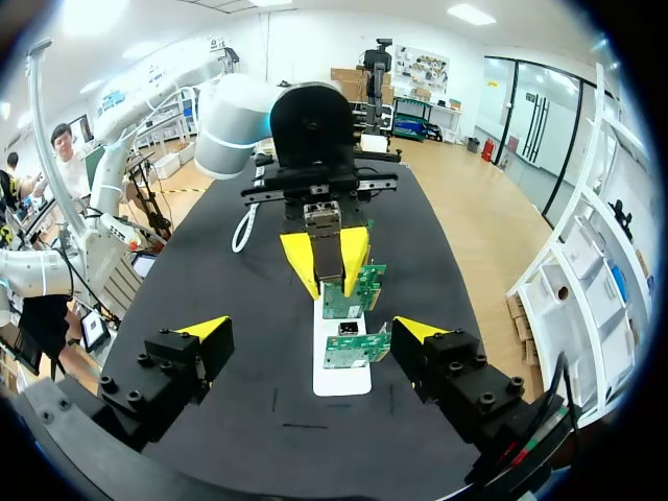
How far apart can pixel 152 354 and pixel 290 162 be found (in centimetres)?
17.3

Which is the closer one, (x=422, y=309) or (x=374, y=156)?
(x=422, y=309)

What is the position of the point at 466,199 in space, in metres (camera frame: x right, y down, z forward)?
(1.589, -0.481, 2.001)

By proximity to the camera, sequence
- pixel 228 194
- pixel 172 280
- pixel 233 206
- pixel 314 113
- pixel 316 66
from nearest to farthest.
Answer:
pixel 314 113 → pixel 172 280 → pixel 233 206 → pixel 228 194 → pixel 316 66

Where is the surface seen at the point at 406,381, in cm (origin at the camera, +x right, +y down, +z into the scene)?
(12.3, 19.8, 25.4)

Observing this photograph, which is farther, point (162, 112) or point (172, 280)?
point (162, 112)

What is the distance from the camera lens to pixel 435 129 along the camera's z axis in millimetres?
3300

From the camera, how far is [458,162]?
2771mm

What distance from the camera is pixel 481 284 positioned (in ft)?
4.068

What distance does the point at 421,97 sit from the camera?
3.142 m

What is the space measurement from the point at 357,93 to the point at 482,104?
2.738 m

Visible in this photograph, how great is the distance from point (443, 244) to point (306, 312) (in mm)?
339

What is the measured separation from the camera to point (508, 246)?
1.495m

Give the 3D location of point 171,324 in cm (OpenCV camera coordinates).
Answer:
(-26.2, 14.2, 30.5)

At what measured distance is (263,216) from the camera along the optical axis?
51.9 cm

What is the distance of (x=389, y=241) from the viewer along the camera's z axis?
18.11 inches

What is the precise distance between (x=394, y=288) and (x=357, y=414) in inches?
8.87

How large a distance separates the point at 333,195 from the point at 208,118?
0.833 ft

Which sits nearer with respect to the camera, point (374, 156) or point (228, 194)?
point (228, 194)

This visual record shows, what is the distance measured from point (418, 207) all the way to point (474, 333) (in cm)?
36.4

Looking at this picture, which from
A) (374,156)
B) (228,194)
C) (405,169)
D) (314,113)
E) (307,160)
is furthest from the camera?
(374,156)

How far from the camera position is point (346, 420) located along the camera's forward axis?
219mm

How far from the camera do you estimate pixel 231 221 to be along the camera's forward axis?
19.88 inches
